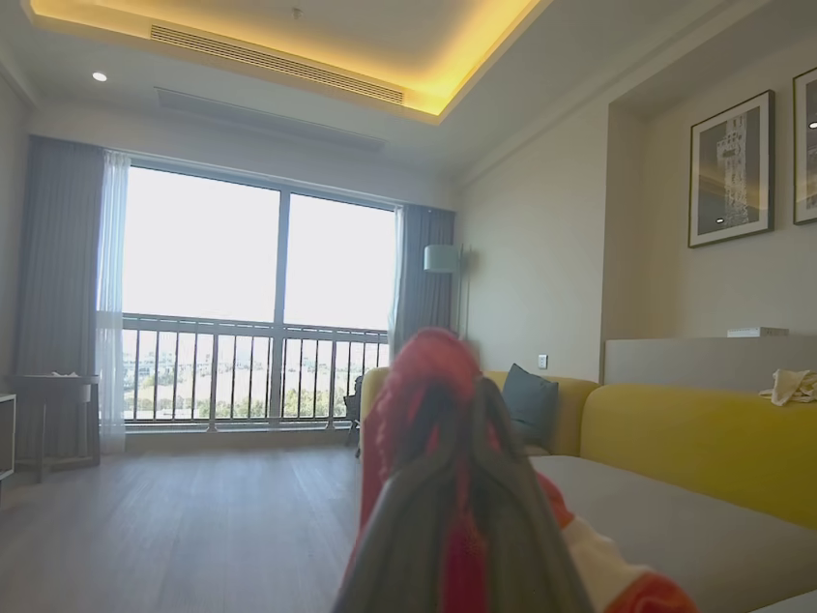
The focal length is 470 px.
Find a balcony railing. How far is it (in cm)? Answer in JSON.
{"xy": [215, 370], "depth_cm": 312.4}
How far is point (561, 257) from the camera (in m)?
2.58
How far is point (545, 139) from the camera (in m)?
2.79
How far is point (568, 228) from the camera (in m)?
2.55
